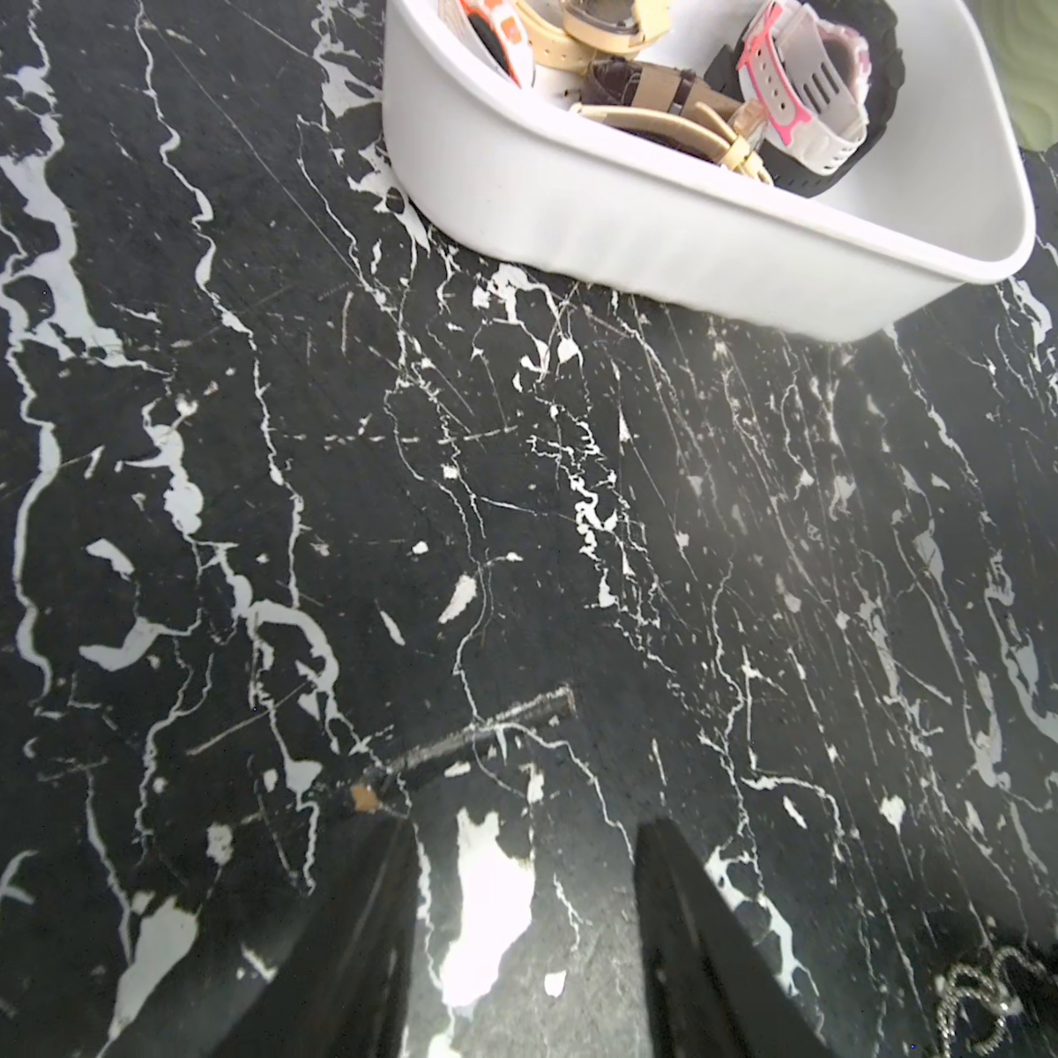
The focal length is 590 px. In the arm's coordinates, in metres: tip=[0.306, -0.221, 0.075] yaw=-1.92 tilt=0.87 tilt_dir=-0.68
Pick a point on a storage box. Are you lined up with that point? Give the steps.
Storage box: pixel (564, 196)
Spot straight below the gripper: (442, 808)
Error right in the picture ≈ 0.020 m
Error up in the picture ≈ 0.156 m
Picture right, in the arm's axes = (cos(yaw), sin(yaw)) = (cos(-1.92), sin(-1.92)) = (-0.342, -0.940)
Picture up, in the arm's axes = (-sin(yaw), cos(yaw)) = (0.940, -0.342)
Move = error right * picture right + error up * picture up = 0.020 * (-0.342, -0.940) + 0.156 * (0.940, -0.342) = (0.140, -0.072) m
New position = tip + move = (0.306, -0.221) + (0.140, -0.072) = (0.446, -0.293) m
Distance to move = sqrt(0.140^2 + (-0.072)^2) = 0.157 m
Lined up (within 0.02 m)? 0.157 >= 0.02, so no
